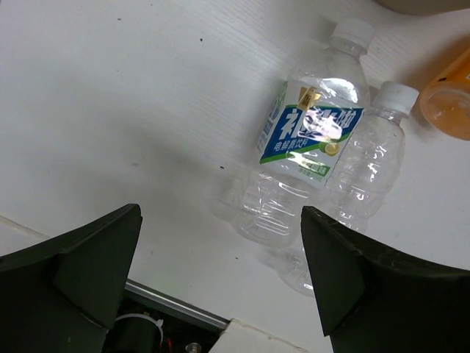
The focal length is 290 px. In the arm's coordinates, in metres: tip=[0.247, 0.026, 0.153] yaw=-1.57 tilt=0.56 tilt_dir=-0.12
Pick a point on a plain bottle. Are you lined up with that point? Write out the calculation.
Plain bottle: at (371, 165)
Where the gripper would land: (214, 148)
Offset right in the picture ≈ 0.133 m
Offset up in the picture ≈ -0.005 m
Picture right, in the arm's axes = (cos(yaw), sin(yaw)) = (cos(-1.57), sin(-1.57)) = (0.001, -1.000)
Picture up, in the arm's axes = (-sin(yaw), cos(yaw)) = (1.000, 0.001)
Move = offset right * picture right + offset up * picture up = 0.133 * (0.001, -1.000) + (-0.005) * (1.000, 0.001) = (-0.005, -0.133) m
New position = tip + move = (0.247, 0.026) + (-0.005, -0.133) = (0.242, -0.107) m
Length of the move = sqrt((-0.005)^2 + (-0.133)^2) = 0.133 m
Lined up (within 0.02 m)? 0.133 >= 0.02, so no
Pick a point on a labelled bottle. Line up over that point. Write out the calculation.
Labelled bottle: at (308, 140)
Where the gripper would land: (214, 148)
Offset right in the picture ≈ 0.073 m
Offset up in the picture ≈ 0.020 m
Picture right, in the arm's axes = (cos(yaw), sin(yaw)) = (cos(-1.57), sin(-1.57)) = (0.001, -1.000)
Picture up, in the arm's axes = (-sin(yaw), cos(yaw)) = (1.000, 0.001)
Move = offset right * picture right + offset up * picture up = 0.073 * (0.001, -1.000) + 0.020 * (1.000, 0.001) = (0.020, -0.073) m
New position = tip + move = (0.247, 0.026) + (0.020, -0.073) = (0.267, -0.047) m
Length of the move = sqrt(0.020^2 + (-0.073)^2) = 0.076 m
Lined up before the move (within 0.02 m)? 0.076 >= 0.02, so no
